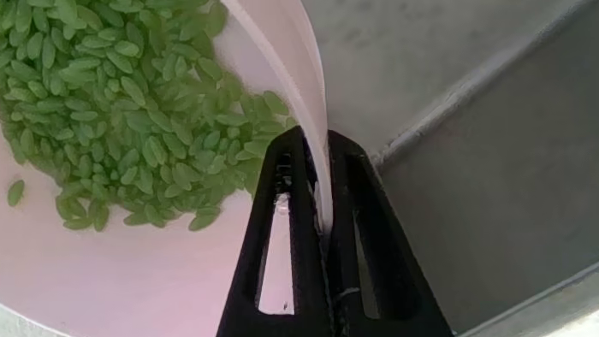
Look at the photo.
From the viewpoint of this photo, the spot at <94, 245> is 19 centimeters away.
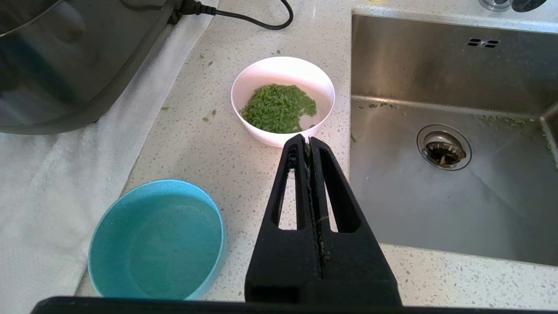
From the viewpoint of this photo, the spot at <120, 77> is 26 centimeters away.
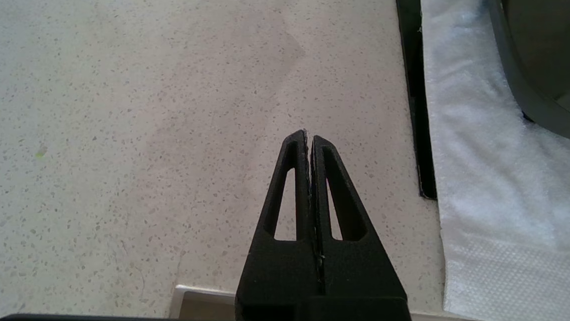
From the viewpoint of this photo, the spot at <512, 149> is 35 centimeters away.
